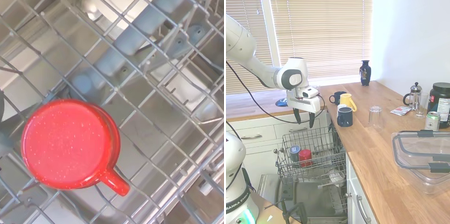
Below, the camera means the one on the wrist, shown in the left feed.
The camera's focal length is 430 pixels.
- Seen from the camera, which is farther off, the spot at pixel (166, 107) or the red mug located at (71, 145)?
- the spot at pixel (166, 107)
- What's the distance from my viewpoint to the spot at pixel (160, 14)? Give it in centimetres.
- 47.6 cm
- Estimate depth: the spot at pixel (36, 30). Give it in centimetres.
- 83.0 cm
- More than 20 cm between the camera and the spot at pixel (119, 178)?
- yes
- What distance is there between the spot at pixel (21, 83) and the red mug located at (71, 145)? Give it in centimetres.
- 45.5 cm
